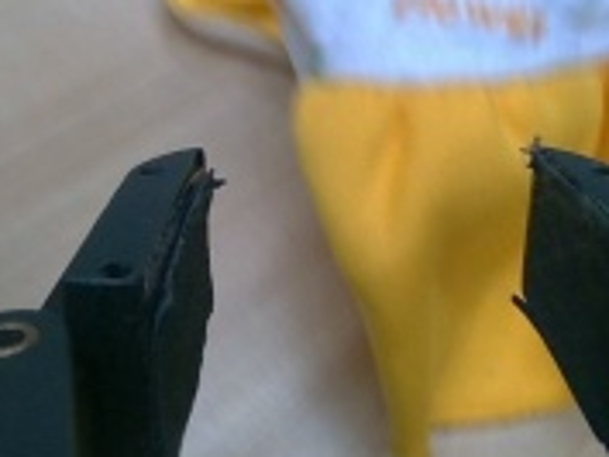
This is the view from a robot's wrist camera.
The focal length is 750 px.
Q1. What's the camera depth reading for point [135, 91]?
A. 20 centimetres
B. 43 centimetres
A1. A

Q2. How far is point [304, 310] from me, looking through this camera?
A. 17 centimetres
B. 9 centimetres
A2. A

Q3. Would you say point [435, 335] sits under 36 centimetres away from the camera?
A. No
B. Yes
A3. B

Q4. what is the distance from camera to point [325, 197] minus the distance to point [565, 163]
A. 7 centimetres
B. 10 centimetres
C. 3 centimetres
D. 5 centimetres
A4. D

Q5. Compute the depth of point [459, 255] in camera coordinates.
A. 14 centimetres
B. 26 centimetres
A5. A

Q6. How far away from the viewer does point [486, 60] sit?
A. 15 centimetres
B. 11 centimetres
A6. A

